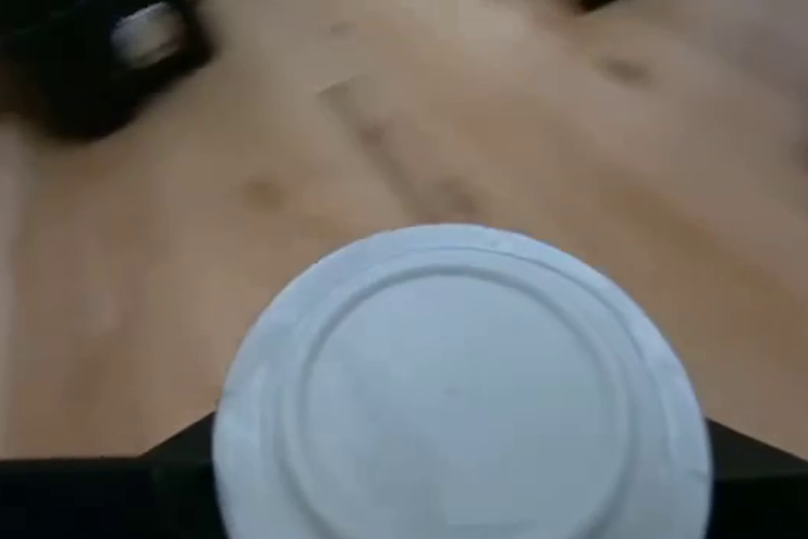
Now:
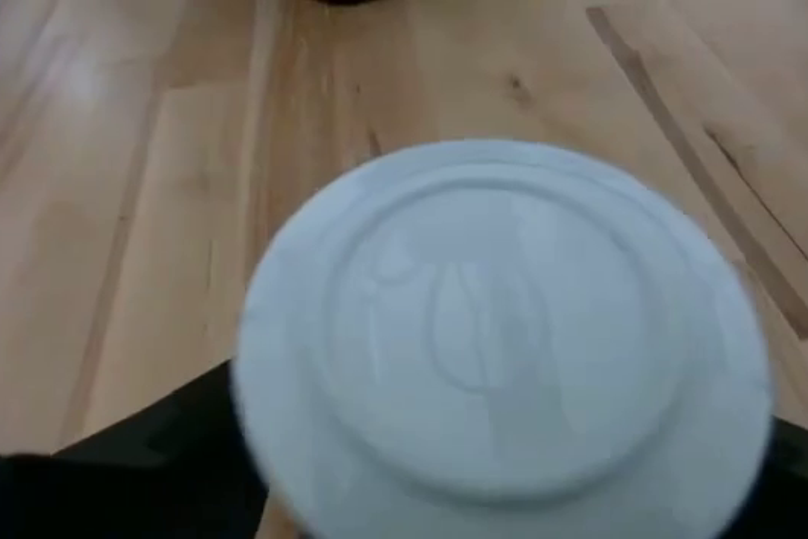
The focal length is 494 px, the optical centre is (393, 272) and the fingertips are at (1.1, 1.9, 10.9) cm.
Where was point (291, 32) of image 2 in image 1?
[34, 195]
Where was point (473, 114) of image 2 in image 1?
[223, 232]
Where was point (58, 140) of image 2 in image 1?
out of view
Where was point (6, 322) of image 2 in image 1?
out of view
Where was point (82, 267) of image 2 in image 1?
out of view
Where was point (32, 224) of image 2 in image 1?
out of view
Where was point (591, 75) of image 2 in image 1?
[334, 161]
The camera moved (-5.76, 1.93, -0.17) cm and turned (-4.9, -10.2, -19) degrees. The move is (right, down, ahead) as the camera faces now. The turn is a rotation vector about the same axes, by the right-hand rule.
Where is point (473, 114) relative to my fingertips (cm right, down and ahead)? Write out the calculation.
In image 1: (223, 232)
Lens distortion: small
Corrected for the turn = (223, 232) rotated by (4.9, 10.2, 19) degrees = (342, 154)
Disparity in x = 342 - 473 = -131 px
Pixels from centre = 342 - 393 = -51 px
Depth = (focal length * move right - pixels from centre * move ahead) / disparity = (494 * (-5.76) - (-51) * (-0.17)) / (-131) = (-2845.44 - 8.67) / (-131) = -2854.11 / (-131) = 21.8 cm
Right of the camera = (x - centre x) * depth / focal length = (473 - 393) * 21.8 / 494 = 3.5 cm
Down from the camera = (y - centre y) * depth / focal length = (114 - 272) * 21.8 / 494 = -7.0 cm
From the fingertips = (right, down, depth) - fingertips = (3.5, -7.0, 21.8) - (1.1, 1.9, 10.9) = (2.4, -8.9, 10.9) cm
Between the fingers? no
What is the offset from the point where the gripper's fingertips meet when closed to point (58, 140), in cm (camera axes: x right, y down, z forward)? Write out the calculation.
In image 1: out of view, so can't triangulate
Depth by eye ≈ 23.5 cm
Right of the camera ≈ -16.1 cm
Down from the camera ≈ -6.3 cm
From the fingertips = (right, down, depth) - fingertips = (-16.1, -6.3, 23.5) - (1.1, 1.9, 10.9) = (-17.2, -8.2, 12.6) cm
Between the fingers? no
